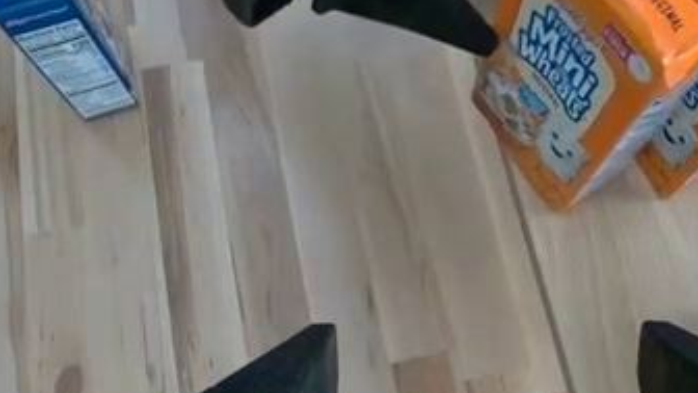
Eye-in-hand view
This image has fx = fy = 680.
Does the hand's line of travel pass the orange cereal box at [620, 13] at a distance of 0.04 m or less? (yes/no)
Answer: No
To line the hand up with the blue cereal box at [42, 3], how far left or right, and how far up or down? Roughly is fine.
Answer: Left by 0.23 m / up by 0.04 m
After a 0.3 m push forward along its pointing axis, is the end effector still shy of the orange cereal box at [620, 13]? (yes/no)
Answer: No
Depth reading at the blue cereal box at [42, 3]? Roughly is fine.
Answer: 0.37 m
